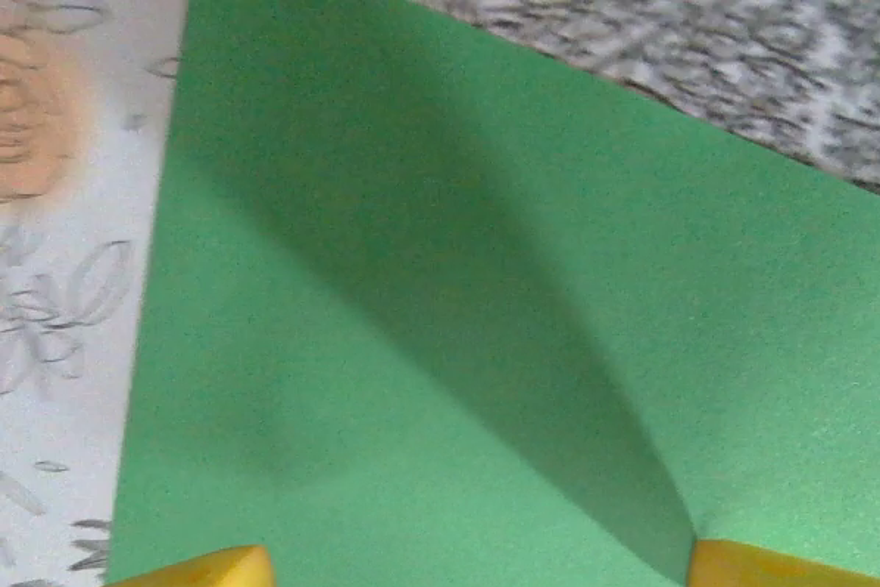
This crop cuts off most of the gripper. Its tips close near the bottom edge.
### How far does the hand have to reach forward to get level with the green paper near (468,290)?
0.4 in

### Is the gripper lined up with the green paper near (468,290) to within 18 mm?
no

